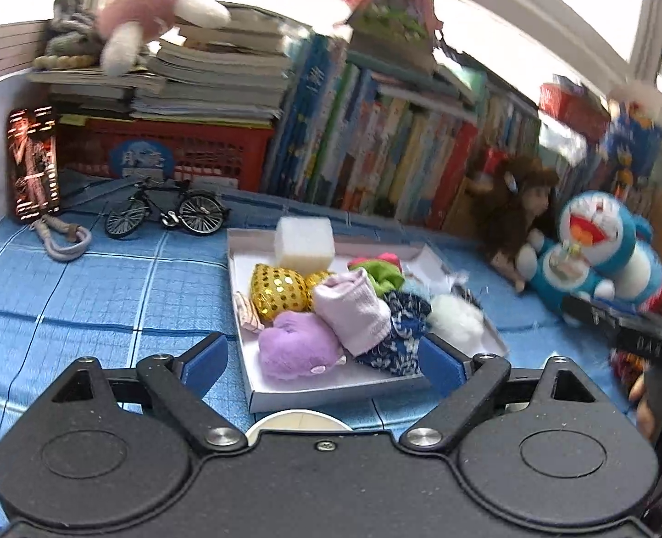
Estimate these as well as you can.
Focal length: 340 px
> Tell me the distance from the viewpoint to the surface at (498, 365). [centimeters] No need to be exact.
9 cm
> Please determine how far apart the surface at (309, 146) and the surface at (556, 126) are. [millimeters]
558 mm
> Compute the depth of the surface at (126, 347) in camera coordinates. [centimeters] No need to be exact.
26 cm
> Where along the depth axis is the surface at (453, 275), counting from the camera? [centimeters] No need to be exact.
44 cm
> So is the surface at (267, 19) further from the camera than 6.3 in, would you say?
yes
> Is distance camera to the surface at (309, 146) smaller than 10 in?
no
